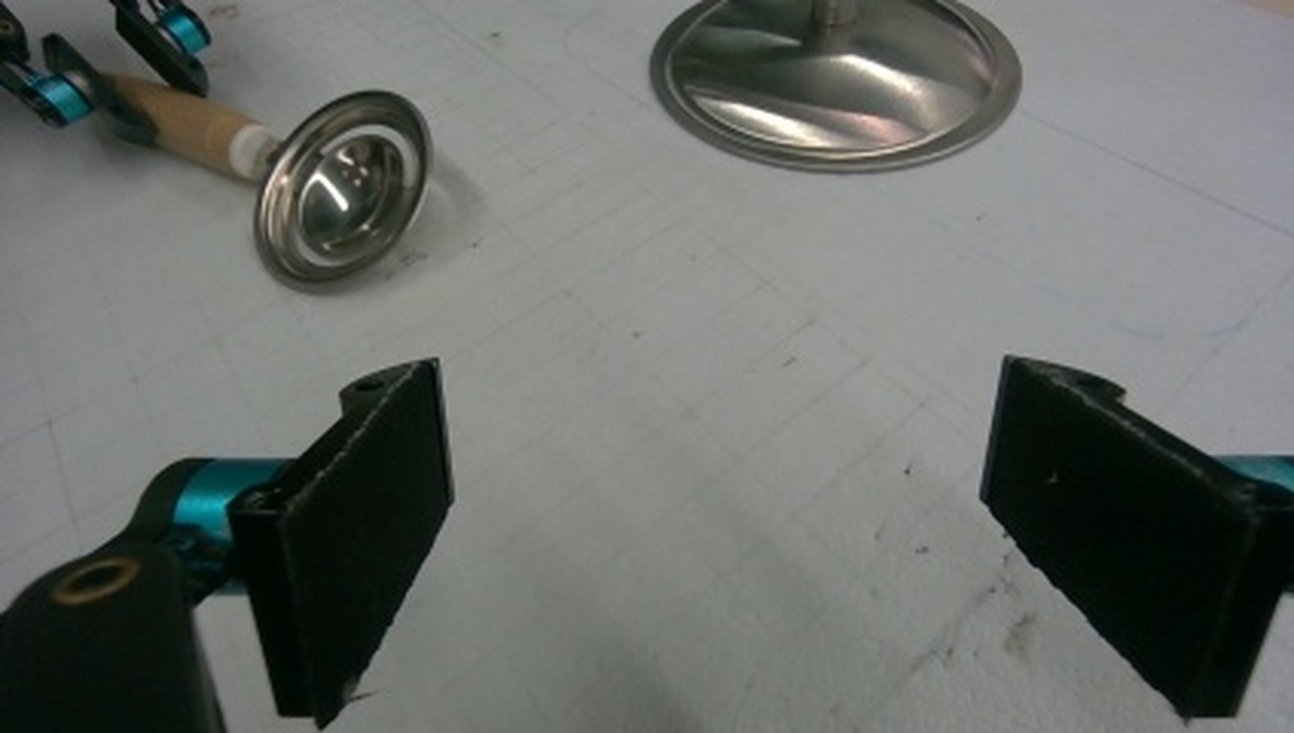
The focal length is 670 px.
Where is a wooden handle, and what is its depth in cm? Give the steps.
Position in the image: (199, 126)
Opposite edges: (170, 147), (191, 96)
Span in the image = sqrt((191 - 170)^2 + (147 - 96)^2) = 55 px
True span: about 2.1 cm
Depth = focal length * true span / span in the image = 670 * 2.1 / 55 = 25.6 cm
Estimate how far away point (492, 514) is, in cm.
16.3
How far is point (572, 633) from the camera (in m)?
0.14
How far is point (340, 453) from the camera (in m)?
0.07
